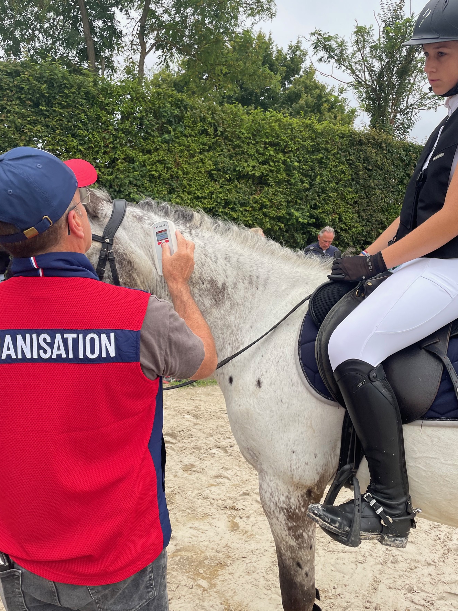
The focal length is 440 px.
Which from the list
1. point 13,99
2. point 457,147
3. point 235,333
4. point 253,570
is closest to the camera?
point 457,147

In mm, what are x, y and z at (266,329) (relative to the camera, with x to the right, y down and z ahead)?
(184, 118, 2153)

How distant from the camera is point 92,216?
205 centimetres

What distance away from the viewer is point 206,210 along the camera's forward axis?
8150mm

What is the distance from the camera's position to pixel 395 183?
10717mm

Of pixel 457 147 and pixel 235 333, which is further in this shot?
pixel 235 333

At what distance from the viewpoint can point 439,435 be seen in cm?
178

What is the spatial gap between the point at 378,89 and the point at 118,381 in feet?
56.5

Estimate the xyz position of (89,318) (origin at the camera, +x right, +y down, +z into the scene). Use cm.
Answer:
(-36, 3, 113)

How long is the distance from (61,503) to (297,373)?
1.13 metres

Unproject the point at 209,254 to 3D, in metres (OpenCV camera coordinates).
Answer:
(-0.10, -0.26, 2.20)

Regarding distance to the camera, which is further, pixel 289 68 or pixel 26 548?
pixel 289 68

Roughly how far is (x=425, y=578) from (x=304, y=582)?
1.38m

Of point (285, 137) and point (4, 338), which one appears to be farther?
point (285, 137)

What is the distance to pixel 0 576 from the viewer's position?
1276 mm

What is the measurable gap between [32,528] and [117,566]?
0.82 ft

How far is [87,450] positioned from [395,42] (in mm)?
16908

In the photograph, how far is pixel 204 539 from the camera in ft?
10.9

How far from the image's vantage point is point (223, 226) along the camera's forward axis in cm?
236

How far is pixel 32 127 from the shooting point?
6.69m

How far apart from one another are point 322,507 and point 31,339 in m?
1.38

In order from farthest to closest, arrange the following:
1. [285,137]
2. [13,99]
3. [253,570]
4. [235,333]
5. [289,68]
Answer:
[289,68] → [285,137] → [13,99] → [253,570] → [235,333]

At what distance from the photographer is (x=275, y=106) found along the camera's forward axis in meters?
25.7
